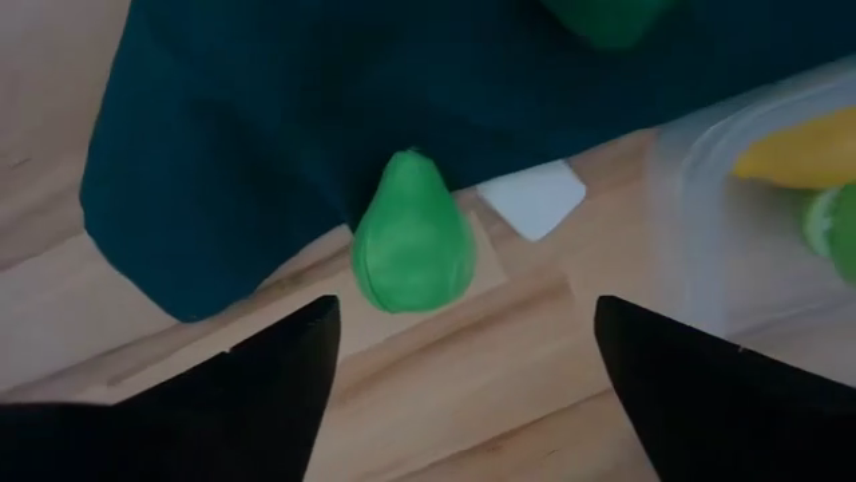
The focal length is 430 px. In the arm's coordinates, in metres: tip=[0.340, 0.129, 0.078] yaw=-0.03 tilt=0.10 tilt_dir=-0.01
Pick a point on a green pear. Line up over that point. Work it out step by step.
Green pear: at (409, 234)
Going straight down, the gripper lands at: (445, 249)
Error right in the picture ≈ -0.012 m
Error up in the picture ≈ 0.006 m
Picture right, in the arm's axes = (cos(yaw), sin(yaw)) = (cos(-0.03), sin(-0.03)) = (1.000, -0.030)
Picture up, in the arm's axes = (-sin(yaw), cos(yaw)) = (0.030, 1.000)
Move = error right · picture right + error up · picture up = -0.012 · (1.000, -0.030) + 0.006 · (0.030, 1.000) = (-0.012, 0.006) m
Target = tip + move = (0.340, 0.129) + (-0.012, 0.006) = (0.328, 0.135) m
Length of the move = √((-0.012)² + 0.006²) = 0.013 m
Already lined up (within 0.02 m)? 0.013 < 0.02, so yes
